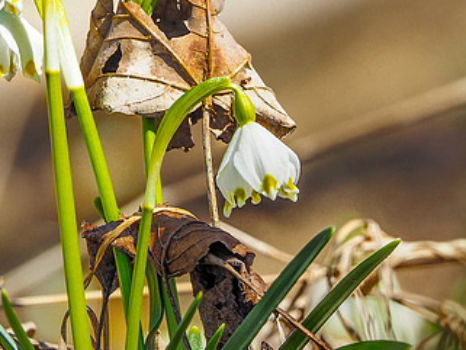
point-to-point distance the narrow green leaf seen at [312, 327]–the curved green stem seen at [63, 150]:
9 cm
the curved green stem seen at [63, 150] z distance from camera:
29 cm
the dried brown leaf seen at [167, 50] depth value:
31 cm
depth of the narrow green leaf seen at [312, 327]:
30 cm
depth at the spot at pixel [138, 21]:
31 cm
